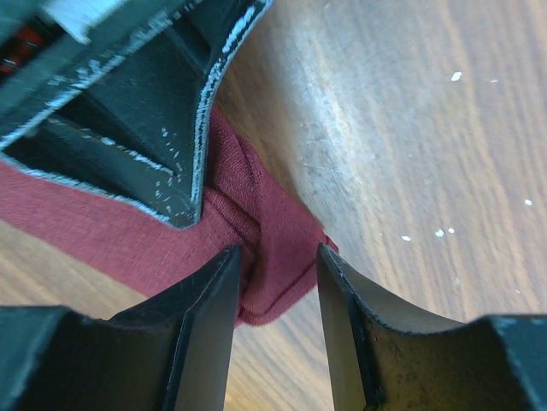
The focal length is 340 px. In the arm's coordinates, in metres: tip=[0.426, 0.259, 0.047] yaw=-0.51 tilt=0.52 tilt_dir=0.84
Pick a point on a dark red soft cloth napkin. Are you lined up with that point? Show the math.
Dark red soft cloth napkin: at (249, 211)
Going straight down, the gripper lands at: (273, 234)
Error right in the picture ≈ -0.011 m
Error up in the picture ≈ 0.011 m
Picture right, in the arm's axes = (cos(yaw), sin(yaw)) = (cos(-0.51), sin(-0.51)) = (0.873, -0.488)
Picture up, in the arm's axes = (-sin(yaw), cos(yaw)) = (0.488, 0.873)
Move = error right × picture right + error up × picture up = -0.011 × (0.873, -0.488) + 0.011 × (0.488, 0.873) = (-0.004, 0.015) m
New position = tip + move = (0.426, 0.259) + (-0.004, 0.015) = (0.422, 0.274) m
Length of the move = √((-0.004)² + 0.015²) = 0.016 m
Lined up (within 0.02 m)? 0.016 < 0.02, so yes
